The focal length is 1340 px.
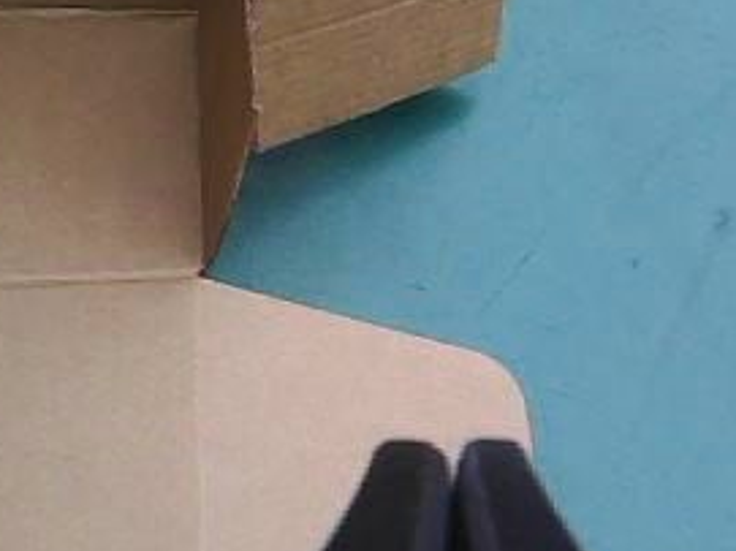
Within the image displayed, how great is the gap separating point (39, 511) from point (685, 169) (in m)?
0.235

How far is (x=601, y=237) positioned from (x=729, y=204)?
49 mm

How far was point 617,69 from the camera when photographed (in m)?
0.468

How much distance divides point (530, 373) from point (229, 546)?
0.105m

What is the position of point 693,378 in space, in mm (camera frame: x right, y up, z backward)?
(103, -33, -422)

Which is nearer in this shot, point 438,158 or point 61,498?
point 61,498

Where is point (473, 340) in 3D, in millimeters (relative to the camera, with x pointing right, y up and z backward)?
(33, -20, -419)

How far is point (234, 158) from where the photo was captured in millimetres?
374

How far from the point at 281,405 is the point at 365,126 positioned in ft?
0.336

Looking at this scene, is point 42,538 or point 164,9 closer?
point 42,538

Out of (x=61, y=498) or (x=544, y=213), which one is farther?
(x=544, y=213)

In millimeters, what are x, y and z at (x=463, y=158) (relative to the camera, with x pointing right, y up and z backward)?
(32, 39, -446)

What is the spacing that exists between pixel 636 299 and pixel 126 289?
0.161 meters

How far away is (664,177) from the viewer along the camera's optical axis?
45.2cm

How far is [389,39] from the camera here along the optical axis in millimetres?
394

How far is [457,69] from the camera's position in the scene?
0.429 meters

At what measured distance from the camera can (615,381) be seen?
1.372 feet

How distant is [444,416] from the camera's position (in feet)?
1.335

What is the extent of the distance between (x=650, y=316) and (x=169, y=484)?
0.159m

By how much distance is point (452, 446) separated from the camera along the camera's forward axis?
0.403 m

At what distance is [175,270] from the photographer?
0.417m
